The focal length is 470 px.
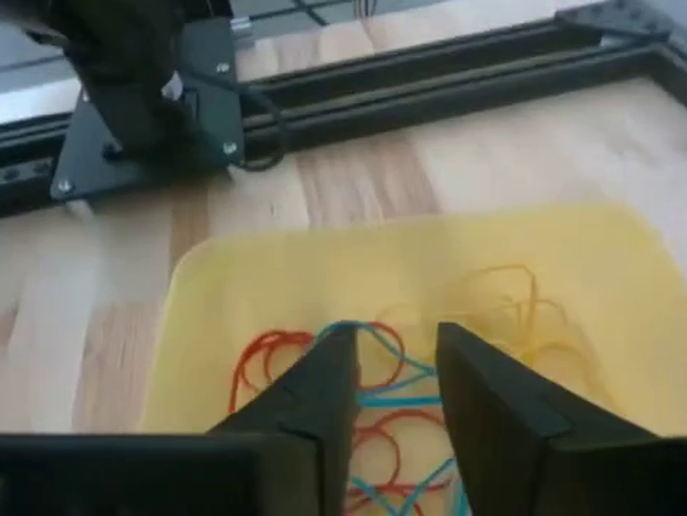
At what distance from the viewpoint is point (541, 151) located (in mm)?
299

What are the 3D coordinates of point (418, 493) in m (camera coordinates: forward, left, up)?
(0.182, -0.030, -0.093)

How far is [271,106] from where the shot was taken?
335mm

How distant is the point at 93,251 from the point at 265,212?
108mm

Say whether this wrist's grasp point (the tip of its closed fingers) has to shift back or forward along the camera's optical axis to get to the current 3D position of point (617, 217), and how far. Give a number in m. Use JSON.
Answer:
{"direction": "forward", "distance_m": 0.069}

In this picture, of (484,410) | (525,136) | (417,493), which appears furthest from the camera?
(525,136)

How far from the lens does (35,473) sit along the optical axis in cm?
3.7

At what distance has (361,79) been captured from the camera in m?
0.35

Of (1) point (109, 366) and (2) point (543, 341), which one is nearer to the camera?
(2) point (543, 341)

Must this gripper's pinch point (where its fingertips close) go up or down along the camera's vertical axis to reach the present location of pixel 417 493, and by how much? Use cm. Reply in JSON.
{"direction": "down", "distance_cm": 7.4}

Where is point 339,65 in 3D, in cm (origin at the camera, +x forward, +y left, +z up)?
(36.0, 0.2, 14.8)

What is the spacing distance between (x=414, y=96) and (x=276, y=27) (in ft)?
0.77

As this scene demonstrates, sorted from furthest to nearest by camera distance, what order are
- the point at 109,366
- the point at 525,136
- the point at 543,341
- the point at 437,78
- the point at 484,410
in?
the point at 437,78, the point at 525,136, the point at 109,366, the point at 543,341, the point at 484,410

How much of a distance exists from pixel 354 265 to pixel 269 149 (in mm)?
121

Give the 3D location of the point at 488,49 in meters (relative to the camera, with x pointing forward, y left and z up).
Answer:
(0.357, -0.112, 0.161)

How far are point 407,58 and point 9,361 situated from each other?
1.066ft

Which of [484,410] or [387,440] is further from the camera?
[387,440]

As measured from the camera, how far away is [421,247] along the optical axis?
0.817 feet

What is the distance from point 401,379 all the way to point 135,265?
0.561 ft

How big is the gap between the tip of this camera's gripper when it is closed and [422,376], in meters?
0.11

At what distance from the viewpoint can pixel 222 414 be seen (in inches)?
8.35

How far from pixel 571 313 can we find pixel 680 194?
11.3 cm

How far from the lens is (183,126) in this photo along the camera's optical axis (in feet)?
1.01

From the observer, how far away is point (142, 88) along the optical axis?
0.28 meters

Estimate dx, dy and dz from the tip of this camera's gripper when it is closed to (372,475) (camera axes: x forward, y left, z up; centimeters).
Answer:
(8.0, 0.1, -6.9)

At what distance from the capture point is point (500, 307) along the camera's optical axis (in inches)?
9.04

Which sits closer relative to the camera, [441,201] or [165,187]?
[441,201]
